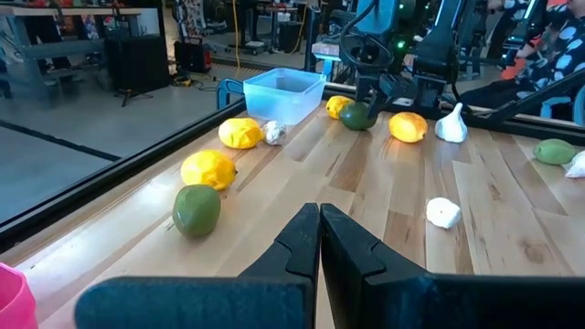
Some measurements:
### Is the pink basket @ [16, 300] less than 0.074 m away from the gripper tips or not? Return a boolean.
false

